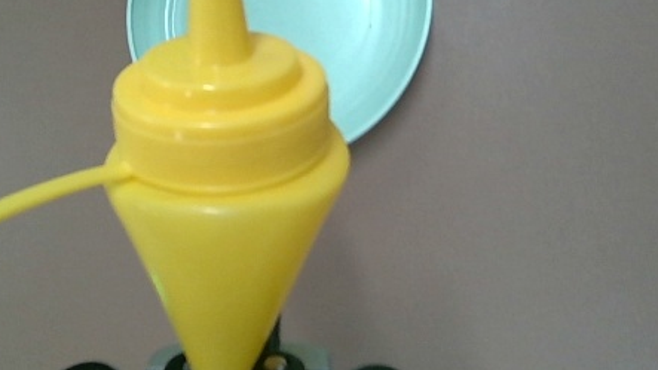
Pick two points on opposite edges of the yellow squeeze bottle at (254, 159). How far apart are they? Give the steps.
Physical span ≈ 4.3 cm
Endpoints: (119, 215), (335, 126)
Span in the image = √((335 − 119)² + (215 − 126)²) = 234 px
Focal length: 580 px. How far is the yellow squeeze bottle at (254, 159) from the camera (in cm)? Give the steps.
Distance = focal length × physical span / span in the image = 580 × 4.3 / 234 = 10.7 cm
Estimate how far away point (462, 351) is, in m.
0.34
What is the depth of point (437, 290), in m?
0.35
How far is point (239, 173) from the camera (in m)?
0.10
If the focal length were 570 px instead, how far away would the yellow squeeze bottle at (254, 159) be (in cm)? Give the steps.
Distance = focal length × physical span / span in the image = 570 × 4.3 / 234 = 10.5 cm
